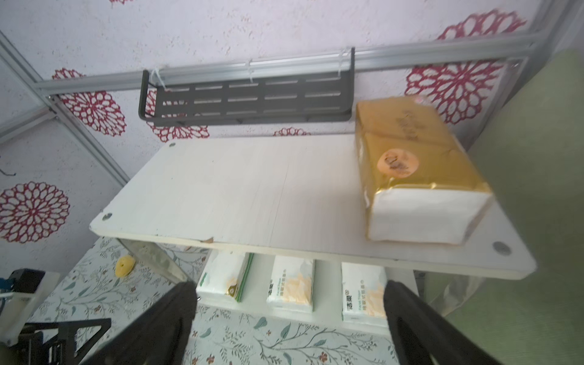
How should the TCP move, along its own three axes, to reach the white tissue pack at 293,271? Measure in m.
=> 0.005 right; 0.263 down; 0.238 forward
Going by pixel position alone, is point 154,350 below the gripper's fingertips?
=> yes
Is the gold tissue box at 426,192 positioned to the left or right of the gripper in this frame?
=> right
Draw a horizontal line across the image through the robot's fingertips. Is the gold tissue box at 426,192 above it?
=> yes
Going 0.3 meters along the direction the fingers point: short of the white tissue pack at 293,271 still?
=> no
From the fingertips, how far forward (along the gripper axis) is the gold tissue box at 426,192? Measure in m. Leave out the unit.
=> 0.072
